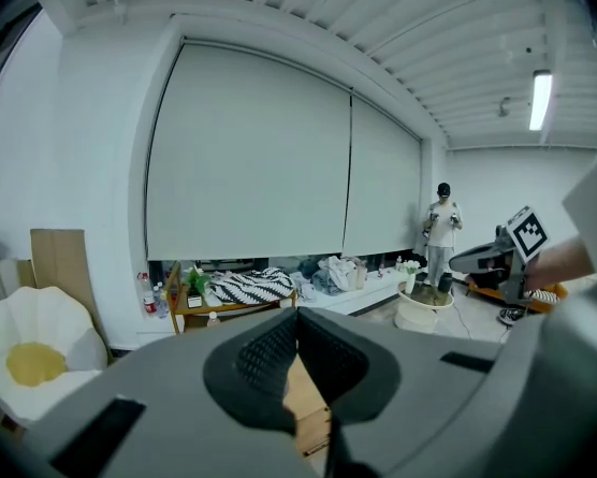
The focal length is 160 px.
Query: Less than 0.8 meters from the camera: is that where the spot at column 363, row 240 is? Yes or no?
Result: No
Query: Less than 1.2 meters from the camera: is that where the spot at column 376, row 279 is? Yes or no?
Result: No
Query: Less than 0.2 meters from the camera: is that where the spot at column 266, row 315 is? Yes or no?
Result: Yes
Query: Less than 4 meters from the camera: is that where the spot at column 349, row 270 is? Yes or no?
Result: Yes
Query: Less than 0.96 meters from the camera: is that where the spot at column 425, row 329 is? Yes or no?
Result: No
